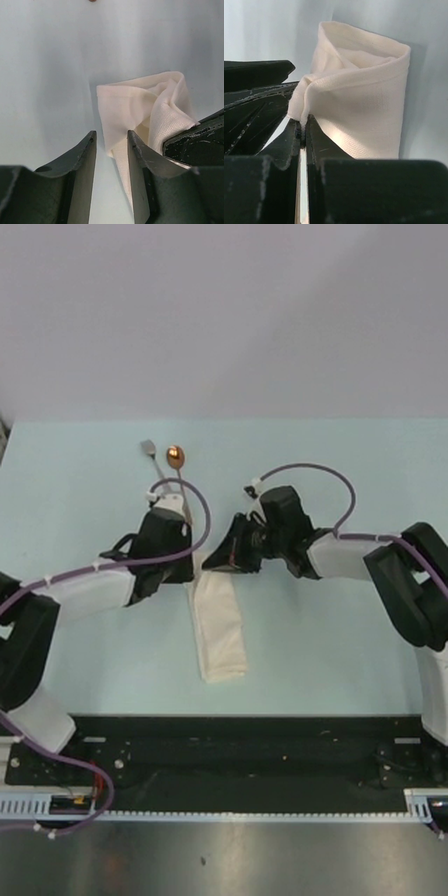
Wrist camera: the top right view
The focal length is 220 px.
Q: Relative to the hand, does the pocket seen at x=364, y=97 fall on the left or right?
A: right
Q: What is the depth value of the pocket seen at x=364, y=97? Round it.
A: roughly 0.13 m
